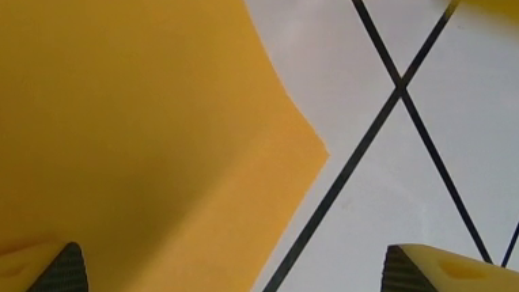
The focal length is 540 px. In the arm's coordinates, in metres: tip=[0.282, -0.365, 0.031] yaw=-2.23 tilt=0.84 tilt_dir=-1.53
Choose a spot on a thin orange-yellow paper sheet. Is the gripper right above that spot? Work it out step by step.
Thin orange-yellow paper sheet: pixel (30, 61)
Going straight down, the gripper lands at: (164, 241)
Offset right in the image ~ -0.028 m
Offset up in the image ~ 0.036 m
Image right, in the arm's axes = (cos(yaw), sin(yaw)) = (cos(-2.23), sin(-2.23)) = (-0.612, -0.790)
Image up, in the arm's axes = (-sin(yaw), cos(yaw)) = (0.790, -0.612)
Move = offset right * image right + offset up * image up = -0.028 * (-0.612, -0.790) + 0.036 * (0.790, -0.612) = (0.046, 0.000) m
Target = tip + move = (0.282, -0.365) + (0.046, 0.000) = (0.328, -0.365) m
Length of the move = sqrt(0.046**2 + 0.000**2) = 0.046 m
Lined up (within 0.02 m)? 0.046 >= 0.02, so no
